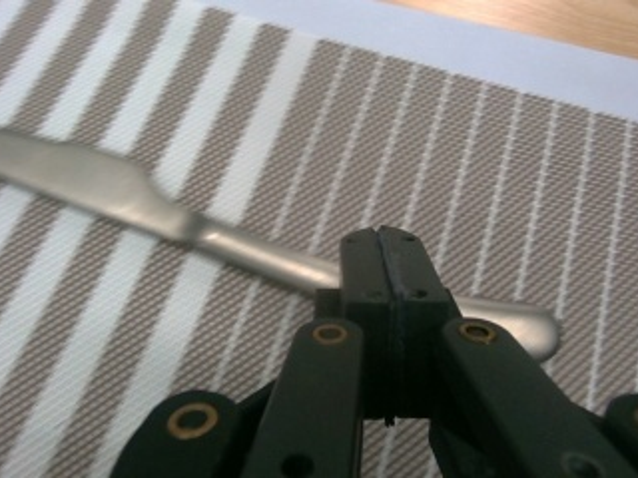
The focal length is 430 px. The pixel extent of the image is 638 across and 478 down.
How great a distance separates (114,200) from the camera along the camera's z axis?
0.461ft

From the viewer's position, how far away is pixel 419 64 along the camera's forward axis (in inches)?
6.11

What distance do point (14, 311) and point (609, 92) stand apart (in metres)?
0.209

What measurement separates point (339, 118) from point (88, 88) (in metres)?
0.090

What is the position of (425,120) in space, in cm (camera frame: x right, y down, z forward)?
(3.7, -4.1, 14.8)

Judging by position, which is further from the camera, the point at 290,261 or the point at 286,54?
the point at 286,54

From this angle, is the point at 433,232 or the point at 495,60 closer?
the point at 433,232

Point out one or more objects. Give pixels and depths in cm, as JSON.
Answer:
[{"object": "dull silver metal table knife", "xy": [142, 214], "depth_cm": 13.9}]

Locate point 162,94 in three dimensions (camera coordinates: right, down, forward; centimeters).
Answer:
(-5.5, -5.1, 15.4)

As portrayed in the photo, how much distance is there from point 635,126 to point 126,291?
0.580 ft

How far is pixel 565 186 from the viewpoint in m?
0.138

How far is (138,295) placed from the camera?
0.132 meters

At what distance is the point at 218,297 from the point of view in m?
0.131

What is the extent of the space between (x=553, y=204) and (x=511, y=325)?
0.144 ft

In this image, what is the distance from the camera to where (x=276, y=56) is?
0.158 m

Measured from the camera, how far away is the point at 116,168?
14.4 cm

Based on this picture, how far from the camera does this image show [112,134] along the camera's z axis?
5.90 inches
